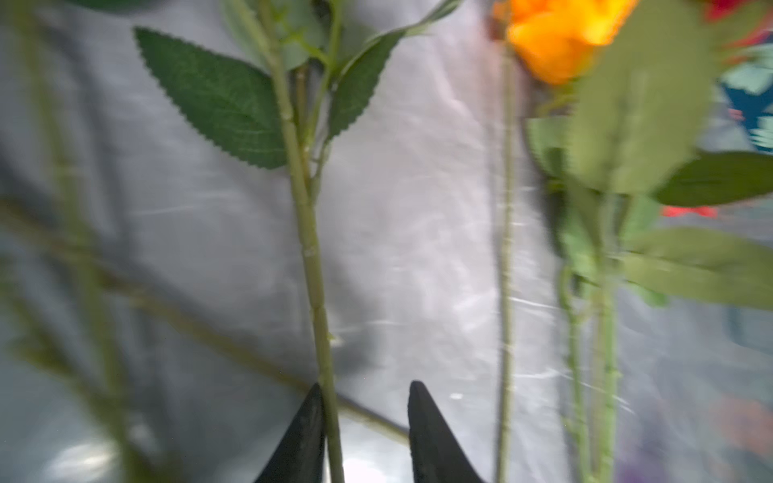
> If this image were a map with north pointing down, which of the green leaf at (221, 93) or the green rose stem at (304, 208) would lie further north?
the green rose stem
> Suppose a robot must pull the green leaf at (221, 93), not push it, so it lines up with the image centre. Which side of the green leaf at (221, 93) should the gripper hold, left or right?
right
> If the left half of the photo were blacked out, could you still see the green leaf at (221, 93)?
no
